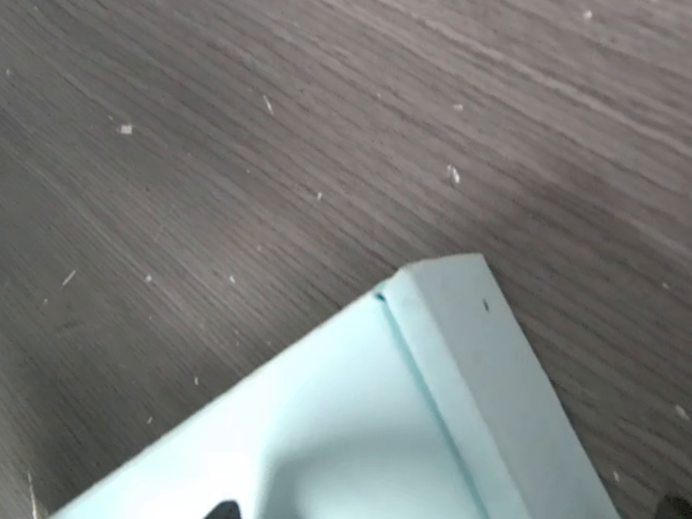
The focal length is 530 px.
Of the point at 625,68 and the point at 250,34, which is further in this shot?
the point at 250,34

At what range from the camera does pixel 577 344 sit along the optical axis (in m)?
0.110

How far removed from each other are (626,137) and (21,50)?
0.221m

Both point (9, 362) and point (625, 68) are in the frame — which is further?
point (9, 362)

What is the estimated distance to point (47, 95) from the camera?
0.216m

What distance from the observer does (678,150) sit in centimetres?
9.5

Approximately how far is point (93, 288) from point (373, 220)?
11.6cm

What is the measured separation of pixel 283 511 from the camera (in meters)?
0.103

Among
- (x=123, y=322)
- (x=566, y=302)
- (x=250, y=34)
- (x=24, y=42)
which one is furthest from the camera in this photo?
(x=24, y=42)

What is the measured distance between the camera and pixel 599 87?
0.103 metres

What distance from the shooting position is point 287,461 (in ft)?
0.334

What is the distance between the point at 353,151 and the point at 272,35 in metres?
0.042

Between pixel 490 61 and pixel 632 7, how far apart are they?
0.107ft

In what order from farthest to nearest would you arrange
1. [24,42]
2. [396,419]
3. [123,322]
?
1. [24,42]
2. [123,322]
3. [396,419]

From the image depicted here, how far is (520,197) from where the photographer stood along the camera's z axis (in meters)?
0.115

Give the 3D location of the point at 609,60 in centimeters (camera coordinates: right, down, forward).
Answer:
(5.6, -3.9, 10.1)

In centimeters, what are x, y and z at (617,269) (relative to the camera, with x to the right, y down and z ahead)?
(5.8, 0.2, 10.4)

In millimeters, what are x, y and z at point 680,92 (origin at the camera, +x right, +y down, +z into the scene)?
(67, -31, 94)

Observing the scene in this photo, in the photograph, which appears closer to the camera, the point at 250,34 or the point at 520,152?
the point at 520,152

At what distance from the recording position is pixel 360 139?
5.48 inches

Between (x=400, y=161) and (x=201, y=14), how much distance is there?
0.082 metres

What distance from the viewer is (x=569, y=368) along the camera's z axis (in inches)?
4.39

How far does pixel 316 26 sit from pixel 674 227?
0.103 metres
